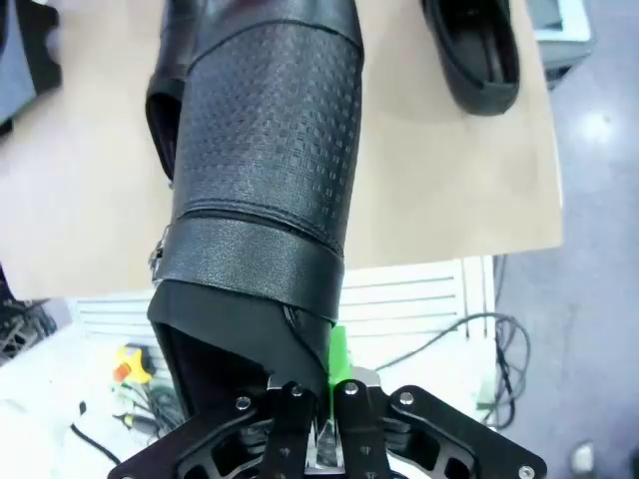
Between the spot at pixel (576, 292) and the spot at pixel (226, 31), the one lying at greater depth is the spot at pixel (576, 292).
The vector from the spot at pixel (86, 275) to the spot at pixel (78, 402) has a length of 368 millimeters.
The z-distance from the camera to the spot at pixel (501, 97) is 240 millimeters.
The direct distance between the spot at pixel (501, 97) and the spot at pixel (576, 292) works out to 1285 millimeters.
In this image, the depth of the spot at pixel (494, 248) is roughly 363 millimeters.
